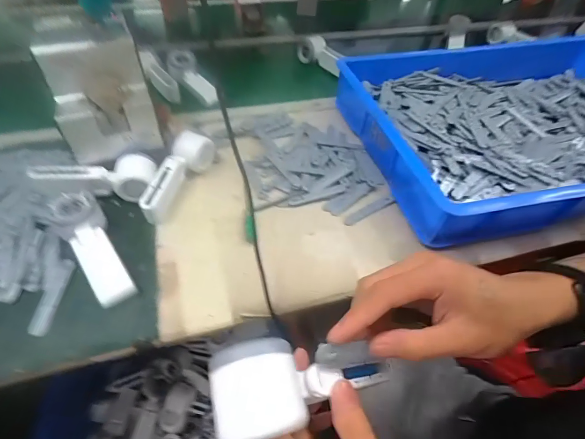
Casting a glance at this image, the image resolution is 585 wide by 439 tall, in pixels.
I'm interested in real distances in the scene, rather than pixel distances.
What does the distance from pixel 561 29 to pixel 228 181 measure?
56.24 inches

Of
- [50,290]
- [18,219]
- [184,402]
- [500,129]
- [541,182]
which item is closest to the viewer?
[50,290]

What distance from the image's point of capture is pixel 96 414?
71.1 cm

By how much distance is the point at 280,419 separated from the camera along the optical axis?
20.1cm

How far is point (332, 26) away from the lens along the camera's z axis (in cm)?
130.9

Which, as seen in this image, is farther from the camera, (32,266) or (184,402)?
(184,402)

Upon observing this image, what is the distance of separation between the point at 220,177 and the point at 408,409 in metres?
0.43

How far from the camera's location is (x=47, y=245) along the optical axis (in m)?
0.42

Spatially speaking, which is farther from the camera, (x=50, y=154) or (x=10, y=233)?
(x=50, y=154)

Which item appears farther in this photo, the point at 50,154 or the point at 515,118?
the point at 515,118

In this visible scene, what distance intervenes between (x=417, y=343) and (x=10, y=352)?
1.317 ft

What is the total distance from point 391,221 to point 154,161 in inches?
14.18

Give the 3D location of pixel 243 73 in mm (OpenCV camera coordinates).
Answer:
(-138, -408, 917)

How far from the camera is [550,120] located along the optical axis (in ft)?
2.08

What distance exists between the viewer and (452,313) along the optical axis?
0.24 m

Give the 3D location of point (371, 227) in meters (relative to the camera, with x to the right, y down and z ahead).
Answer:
(0.112, 0.011, 0.478)

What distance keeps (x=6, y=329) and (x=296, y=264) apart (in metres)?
0.33

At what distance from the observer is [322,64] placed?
30.72 inches

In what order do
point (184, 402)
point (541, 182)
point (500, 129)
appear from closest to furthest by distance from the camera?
1. point (541, 182)
2. point (500, 129)
3. point (184, 402)

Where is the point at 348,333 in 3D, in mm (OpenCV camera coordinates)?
(40, 81, 240)

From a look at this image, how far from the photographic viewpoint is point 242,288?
40.8cm

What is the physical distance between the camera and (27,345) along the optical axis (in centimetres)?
34.6

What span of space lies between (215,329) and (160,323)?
6.3 cm
